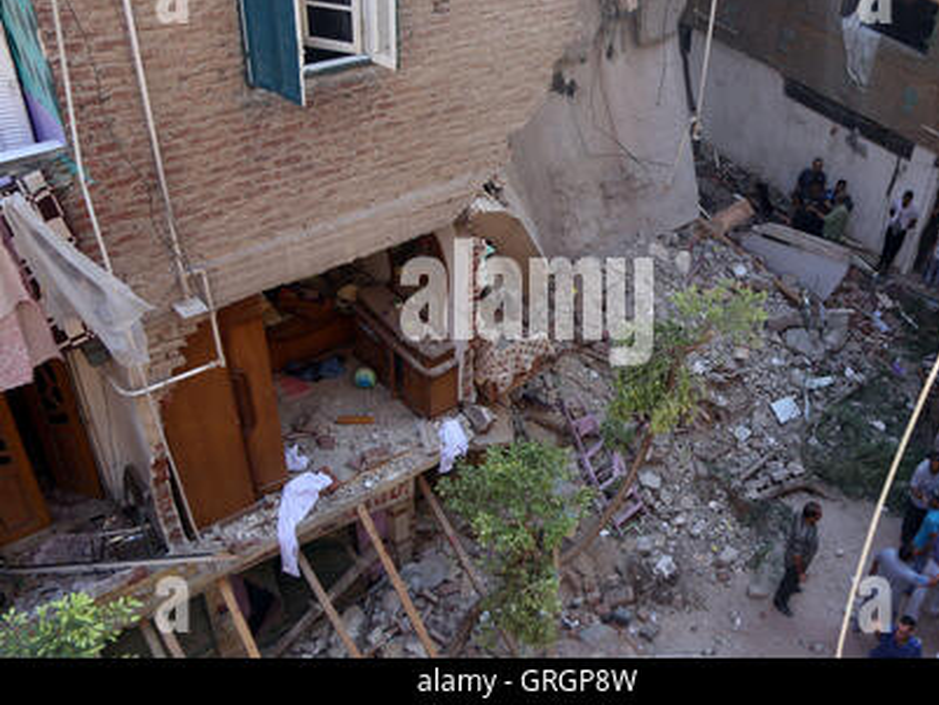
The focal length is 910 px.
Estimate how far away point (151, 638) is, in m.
8.08
